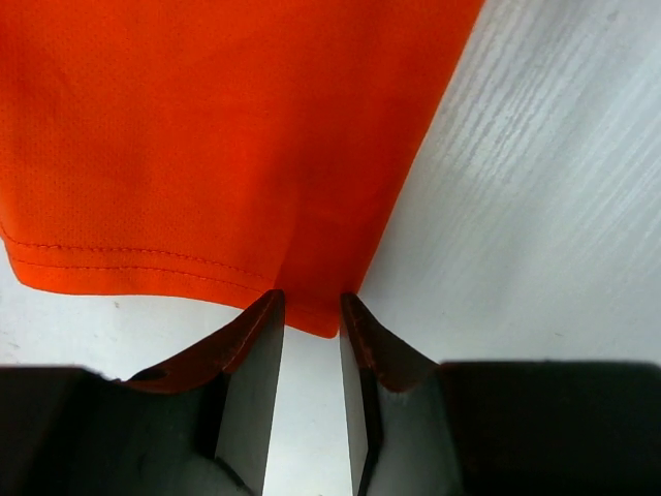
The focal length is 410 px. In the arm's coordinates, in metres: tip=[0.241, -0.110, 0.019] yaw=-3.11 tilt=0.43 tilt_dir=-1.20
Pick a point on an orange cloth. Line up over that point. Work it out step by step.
Orange cloth: pixel (210, 150)
Going straight down, the gripper lands at: (313, 294)
Error right in the picture ≈ -0.031 m
Error up in the picture ≈ 0.054 m
Picture right, in the arm's axes = (cos(yaw), sin(yaw)) = (cos(-3.11), sin(-3.11)) = (-1.000, -0.032)
Picture up, in the arm's axes = (-sin(yaw), cos(yaw)) = (0.032, -1.000)
Move = error right × picture right + error up × picture up = -0.031 × (-1.000, -0.032) + 0.054 × (0.032, -1.000) = (0.033, -0.053) m
Target = tip + move = (0.241, -0.110) + (0.033, -0.053) = (0.274, -0.163) m
Length of the move = √(0.033² + (-0.053)²) = 0.062 m
Lined up before moving (within 0.02 m)? 0.062 ≥ 0.02, so no
